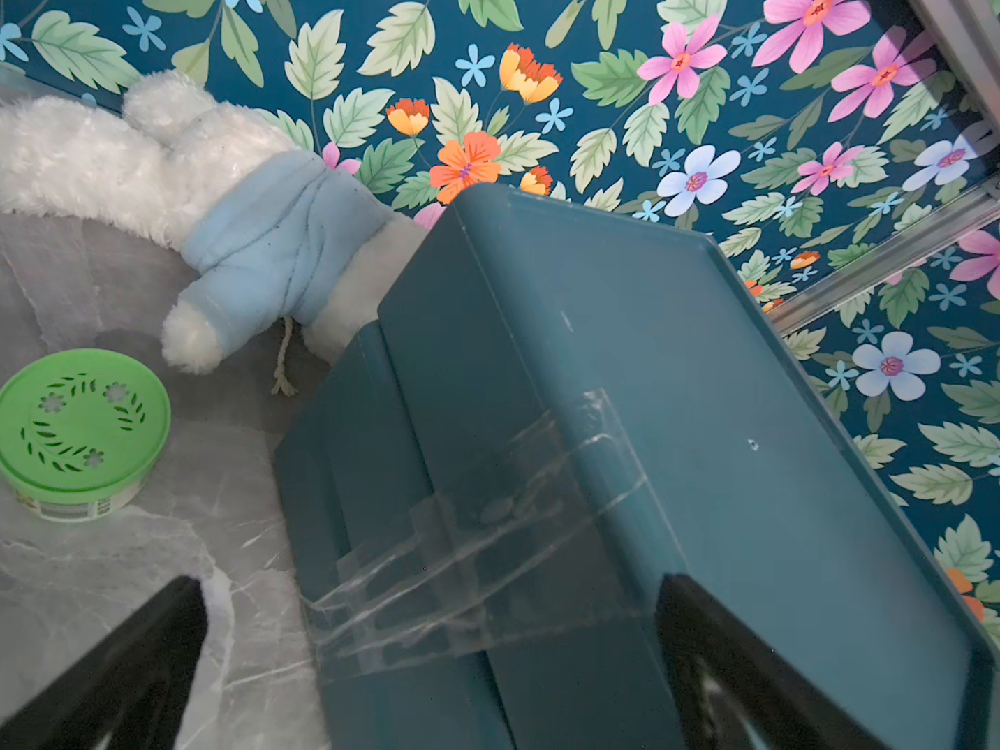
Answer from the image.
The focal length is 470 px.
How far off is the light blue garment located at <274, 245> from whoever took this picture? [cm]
28.9 cm
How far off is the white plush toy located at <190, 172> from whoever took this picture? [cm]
28.5 cm
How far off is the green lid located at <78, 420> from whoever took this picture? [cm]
21.3 cm
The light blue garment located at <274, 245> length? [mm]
121 mm
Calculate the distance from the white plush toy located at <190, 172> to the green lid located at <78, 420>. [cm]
14.9 cm
